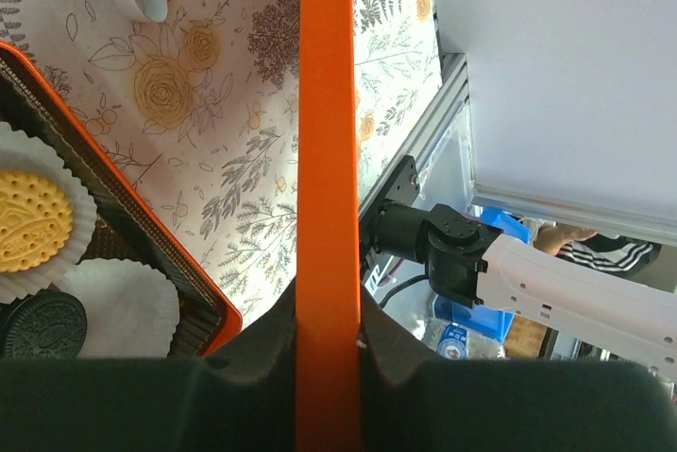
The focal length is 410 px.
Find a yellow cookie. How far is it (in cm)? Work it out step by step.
Location: (8, 211)
Endpoints: (8, 171), (8, 271)
Size in the image = 271 − 171 = 100 px
Actual size ≈ 4.7 cm
Distance = focal length × actual size / size in the image = 410 × 4.7 / 100 = 19.3 cm
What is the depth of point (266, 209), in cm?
34.8
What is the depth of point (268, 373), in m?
0.062
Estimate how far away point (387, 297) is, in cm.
56.6
